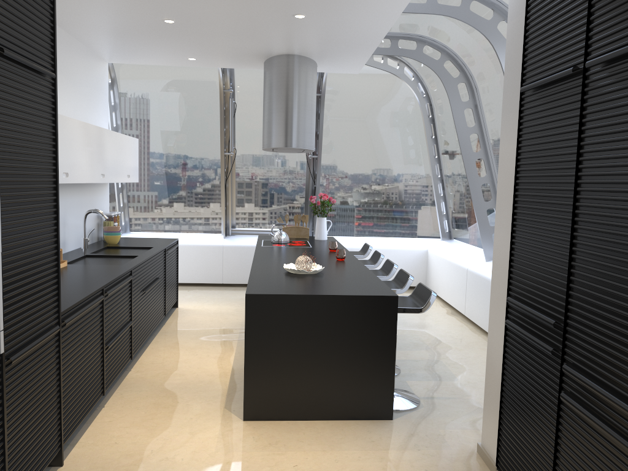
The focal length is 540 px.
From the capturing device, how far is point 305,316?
3563 mm

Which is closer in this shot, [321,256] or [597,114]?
[597,114]

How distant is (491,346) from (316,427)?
4.09ft

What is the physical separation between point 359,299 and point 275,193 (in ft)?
16.1

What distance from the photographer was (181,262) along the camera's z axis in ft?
26.1

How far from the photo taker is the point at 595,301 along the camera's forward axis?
209 centimetres

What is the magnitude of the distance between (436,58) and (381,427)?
183 inches

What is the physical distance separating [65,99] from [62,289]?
2.38 meters

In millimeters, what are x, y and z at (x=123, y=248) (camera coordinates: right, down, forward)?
(-1984, 137, 5665)

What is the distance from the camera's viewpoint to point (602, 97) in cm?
209

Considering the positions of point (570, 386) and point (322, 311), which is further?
point (322, 311)

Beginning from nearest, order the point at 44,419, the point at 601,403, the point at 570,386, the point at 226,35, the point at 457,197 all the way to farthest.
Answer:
the point at 601,403 → the point at 570,386 → the point at 44,419 → the point at 226,35 → the point at 457,197

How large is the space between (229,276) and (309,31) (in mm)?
4214

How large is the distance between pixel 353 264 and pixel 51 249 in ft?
9.03

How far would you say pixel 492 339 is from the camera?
3116 mm

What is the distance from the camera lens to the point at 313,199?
6.85 metres

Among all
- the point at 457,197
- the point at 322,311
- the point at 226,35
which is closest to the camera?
the point at 322,311

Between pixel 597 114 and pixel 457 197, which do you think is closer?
pixel 597 114

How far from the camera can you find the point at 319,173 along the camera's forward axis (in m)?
8.17

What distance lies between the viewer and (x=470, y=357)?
5.09 metres

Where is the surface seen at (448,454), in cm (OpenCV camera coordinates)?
(80, 130, 324)

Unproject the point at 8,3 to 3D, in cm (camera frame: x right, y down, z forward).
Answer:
(-128, -97, 228)

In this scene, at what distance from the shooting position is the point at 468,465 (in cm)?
312
